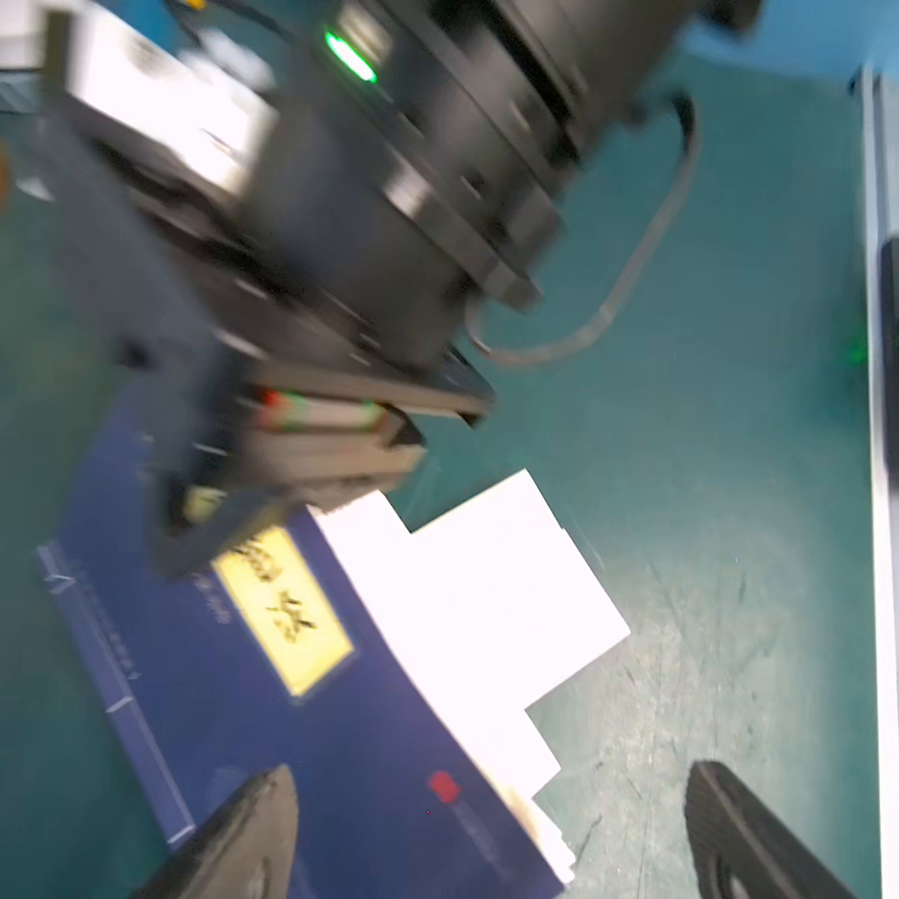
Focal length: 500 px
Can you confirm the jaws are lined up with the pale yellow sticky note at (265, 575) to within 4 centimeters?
nope
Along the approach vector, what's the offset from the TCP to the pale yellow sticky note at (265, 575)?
approx. 6.1 centimeters
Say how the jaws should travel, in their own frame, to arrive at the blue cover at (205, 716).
9.7 centimeters left, then 5.7 centimeters down, then 5.1 centimeters forward
